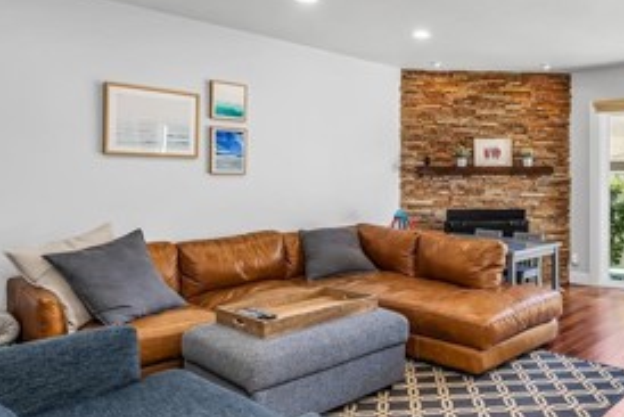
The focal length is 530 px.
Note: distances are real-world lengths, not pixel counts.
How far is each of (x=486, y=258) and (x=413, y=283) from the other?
1.93 ft

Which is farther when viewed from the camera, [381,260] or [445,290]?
[381,260]

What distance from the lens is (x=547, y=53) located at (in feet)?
14.3

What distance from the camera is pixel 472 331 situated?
9.64 ft

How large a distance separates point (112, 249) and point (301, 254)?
1416 millimetres

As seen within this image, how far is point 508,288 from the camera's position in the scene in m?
3.49

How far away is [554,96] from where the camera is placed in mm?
5172

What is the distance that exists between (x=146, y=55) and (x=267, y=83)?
94 cm

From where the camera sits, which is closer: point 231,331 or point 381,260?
point 231,331

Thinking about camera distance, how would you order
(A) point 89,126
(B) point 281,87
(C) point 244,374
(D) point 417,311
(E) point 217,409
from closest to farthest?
1. (E) point 217,409
2. (C) point 244,374
3. (D) point 417,311
4. (A) point 89,126
5. (B) point 281,87

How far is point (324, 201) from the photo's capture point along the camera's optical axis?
4931mm

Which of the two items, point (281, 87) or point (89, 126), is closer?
point (89, 126)

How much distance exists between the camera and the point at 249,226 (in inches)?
177

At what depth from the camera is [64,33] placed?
12.0ft

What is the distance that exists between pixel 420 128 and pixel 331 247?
6.10ft

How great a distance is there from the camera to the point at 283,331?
269 centimetres

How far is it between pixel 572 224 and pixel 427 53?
2425mm

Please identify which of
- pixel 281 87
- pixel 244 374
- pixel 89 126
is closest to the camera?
pixel 244 374

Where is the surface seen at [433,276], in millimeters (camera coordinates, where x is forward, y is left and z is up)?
(3945, -962, -513)

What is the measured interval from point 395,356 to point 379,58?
9.95 feet

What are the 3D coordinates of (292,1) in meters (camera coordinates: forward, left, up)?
(3.49, 0.08, 1.35)

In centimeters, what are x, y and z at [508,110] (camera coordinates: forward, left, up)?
(527, -212, 105)

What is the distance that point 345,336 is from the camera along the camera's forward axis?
2714mm
